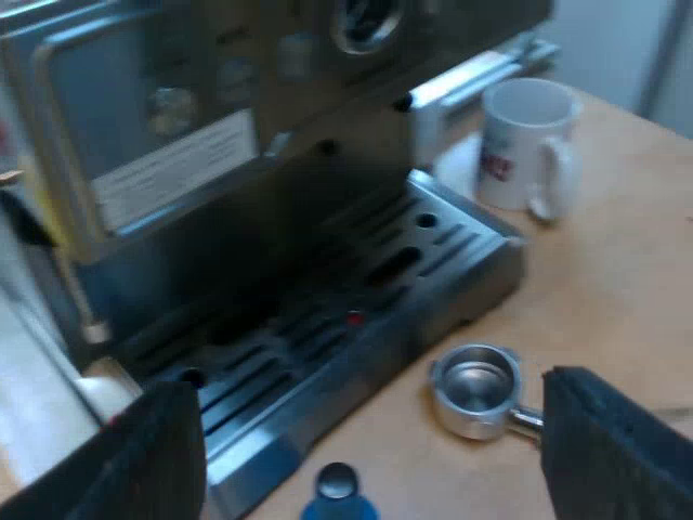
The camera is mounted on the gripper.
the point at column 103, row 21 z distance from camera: 22 cm
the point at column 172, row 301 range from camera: 46 cm
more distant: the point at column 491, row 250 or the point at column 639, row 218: the point at column 639, row 218
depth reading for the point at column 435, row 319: 47 cm
